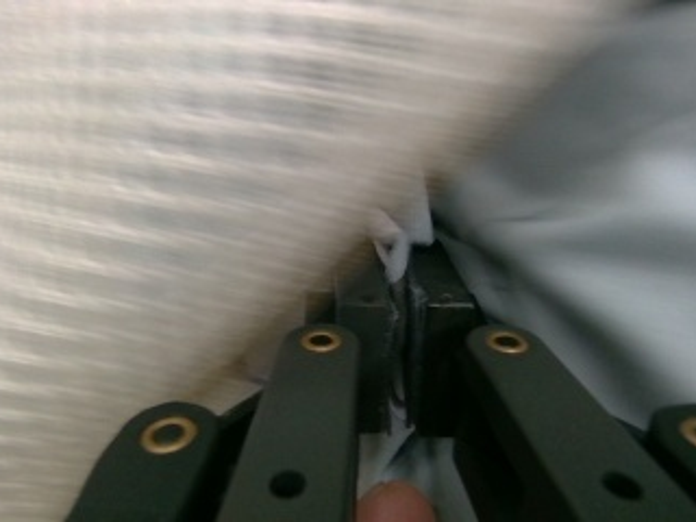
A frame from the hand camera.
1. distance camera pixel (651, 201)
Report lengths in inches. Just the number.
4.4
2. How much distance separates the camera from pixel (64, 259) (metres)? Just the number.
0.113
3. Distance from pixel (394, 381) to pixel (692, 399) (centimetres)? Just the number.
7.2
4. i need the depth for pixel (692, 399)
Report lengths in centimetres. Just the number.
10.8
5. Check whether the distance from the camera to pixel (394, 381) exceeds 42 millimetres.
yes
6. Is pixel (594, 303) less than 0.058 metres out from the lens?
no
